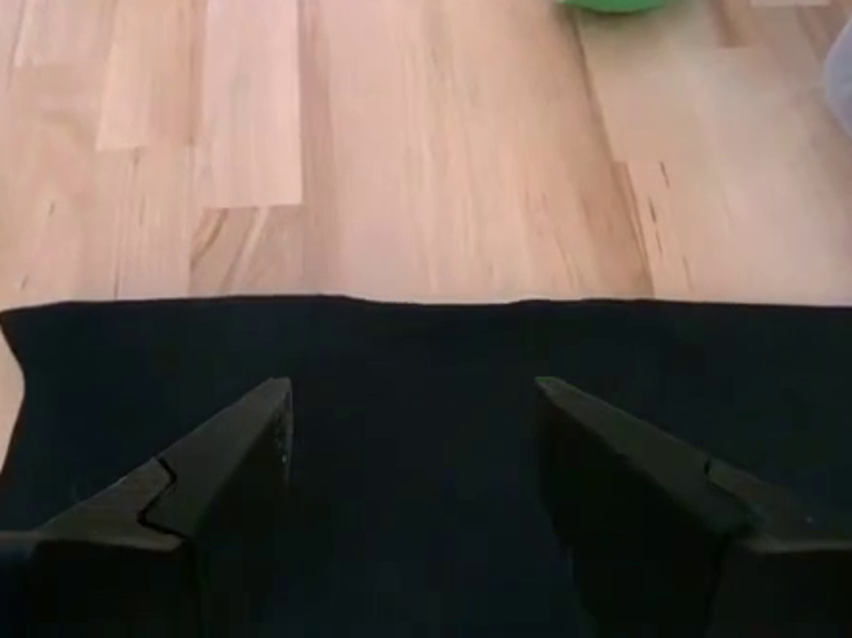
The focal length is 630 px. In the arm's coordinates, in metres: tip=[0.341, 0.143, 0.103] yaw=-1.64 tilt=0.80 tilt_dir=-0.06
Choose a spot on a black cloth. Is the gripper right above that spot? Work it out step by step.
Black cloth: pixel (824, 394)
Where the gripper would land: (400, 488)
Error right in the image ≈ 0.155 m
Error up in the image ≈ 0.035 m
Image right, in the arm's axes = (cos(yaw), sin(yaw)) = (cos(-1.64), sin(-1.64)) = (-0.069, -0.998)
Image up, in the arm's axes = (-sin(yaw), cos(yaw)) = (0.998, -0.069)
Move = error right · image right + error up · image up = 0.155 · (-0.069, -0.998) + 0.035 · (0.998, -0.069) = (0.024, -0.157) m
Goal = tip + move = (0.341, 0.143) + (0.024, -0.157) = (0.365, -0.014) m
Distance to move = √(0.024² + (-0.157)²) = 0.159 m
Lined up (within 0.02 m)? 0.159 ≥ 0.02, so no
